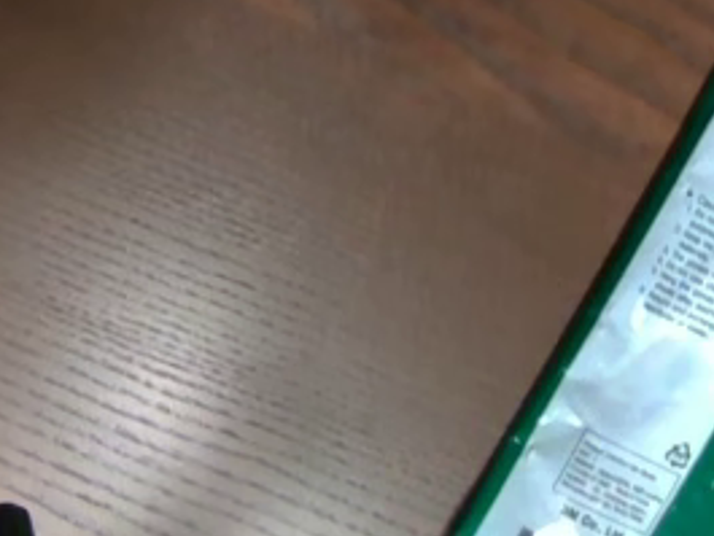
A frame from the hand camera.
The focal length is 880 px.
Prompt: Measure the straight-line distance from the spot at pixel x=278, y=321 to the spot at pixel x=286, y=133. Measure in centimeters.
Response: Roughly 5.8 centimeters.

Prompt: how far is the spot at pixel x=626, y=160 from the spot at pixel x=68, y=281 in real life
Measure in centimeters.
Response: Roughly 17.4 centimeters.

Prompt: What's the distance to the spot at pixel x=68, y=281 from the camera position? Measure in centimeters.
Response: Roughly 27.1 centimeters.

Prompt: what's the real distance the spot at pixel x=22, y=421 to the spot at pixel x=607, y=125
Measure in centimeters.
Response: Roughly 20.4 centimeters.

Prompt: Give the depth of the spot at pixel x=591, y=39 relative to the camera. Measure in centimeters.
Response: Roughly 25.4 centimeters.

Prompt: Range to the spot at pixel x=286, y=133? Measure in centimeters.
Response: Roughly 26.1 centimeters.

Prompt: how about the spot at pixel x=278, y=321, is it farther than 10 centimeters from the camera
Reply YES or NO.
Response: YES.

